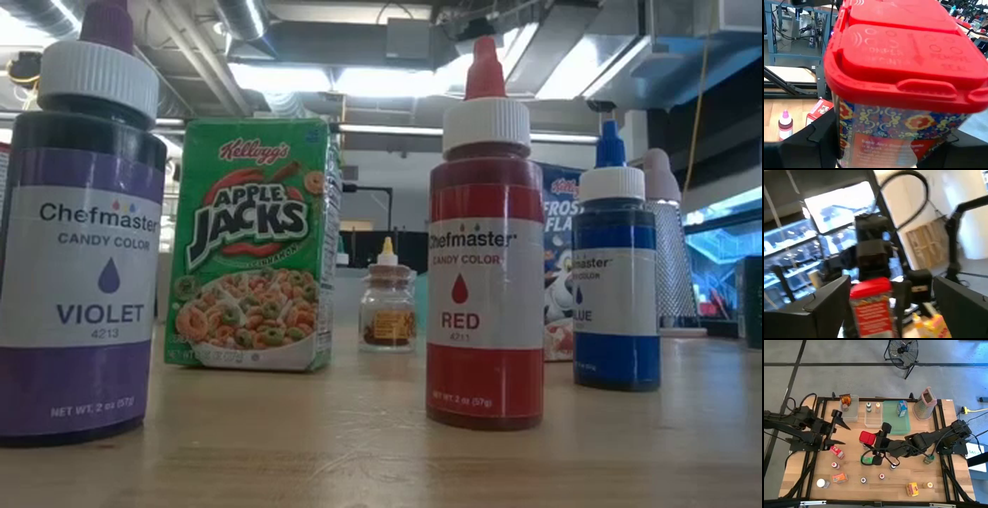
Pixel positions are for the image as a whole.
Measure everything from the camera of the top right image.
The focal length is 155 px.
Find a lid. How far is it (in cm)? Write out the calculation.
Pixel: (908, 45)
Edge pixels: (828, 45), (986, 61)
Size in the image = √((986 - 828)² + (61 - 45)²) = 159 px
Actual size ≈ 5.0 cm
Distance from the camera = focal length × actual size / size in the image = 155 × 5.0 / 159 = 4.9 cm
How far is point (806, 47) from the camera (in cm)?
211.1
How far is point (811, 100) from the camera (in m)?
0.57
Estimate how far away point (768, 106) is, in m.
0.51
